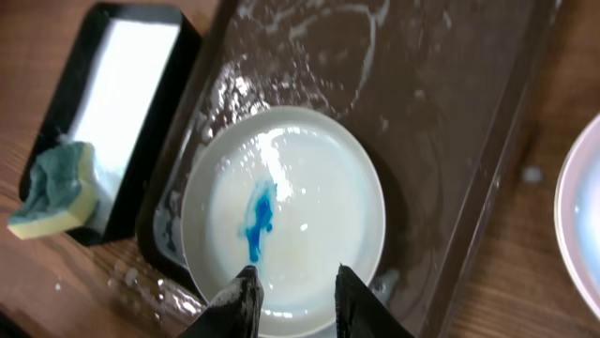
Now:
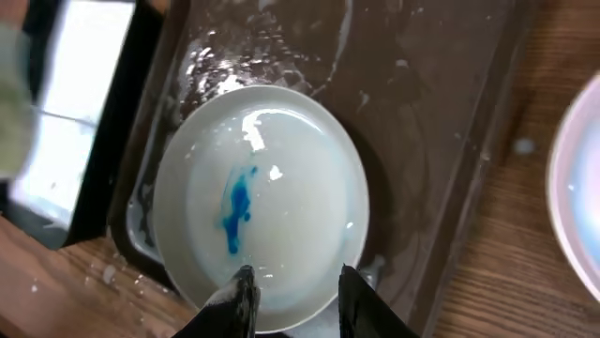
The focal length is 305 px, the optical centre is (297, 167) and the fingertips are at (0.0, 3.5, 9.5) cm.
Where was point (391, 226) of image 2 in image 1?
[406, 242]
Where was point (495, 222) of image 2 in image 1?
[505, 244]
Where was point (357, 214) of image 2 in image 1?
[374, 230]
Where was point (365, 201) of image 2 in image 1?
[381, 218]
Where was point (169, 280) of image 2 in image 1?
[189, 285]
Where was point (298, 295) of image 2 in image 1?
[314, 304]
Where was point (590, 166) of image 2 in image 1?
[594, 190]
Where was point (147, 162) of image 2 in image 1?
[176, 173]
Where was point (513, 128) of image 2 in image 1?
[522, 157]
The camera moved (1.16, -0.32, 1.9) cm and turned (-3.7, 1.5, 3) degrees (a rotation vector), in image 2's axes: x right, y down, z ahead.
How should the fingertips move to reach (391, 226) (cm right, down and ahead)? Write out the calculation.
In image 1: (406, 242)
Lens distortion: small, but the point shifts too little to triangulate reliably
Depth by eye ≈ 20.9 cm
Right of the camera = (x - centre x) · depth / focal length = (391 - 297) · 20.9 / 305 = 6.4 cm
Down from the camera = (y - centre y) · depth / focal length = (226 - 167) · 20.9 / 305 = 4.0 cm
From the fingertips = (right, down, depth) - fingertips = (6.4, 4.0, 20.9) - (0.0, 3.5, 9.5) = (6.4, 0.5, 11.4) cm
Would the fingertips close on that exact spot? no
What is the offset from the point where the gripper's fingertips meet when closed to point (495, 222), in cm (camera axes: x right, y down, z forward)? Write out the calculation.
In image 1: (505, 244)
Lens distortion: small, but the point shifts too little to triangulate reliably
Depth by eye ≈ 18.6 cm
Right of the camera = (x - centre x) · depth / focal length = (495 - 297) · 18.6 / 305 = 12.1 cm
Down from the camera = (y - centre y) · depth / focal length = (222 - 167) · 18.6 / 305 = 3.4 cm
From the fingertips = (right, down, depth) - fingertips = (12.1, 3.4, 18.6) - (0.0, 3.5, 9.5) = (12.1, -0.1, 9.1) cm
Would the fingertips close on that exact spot? no
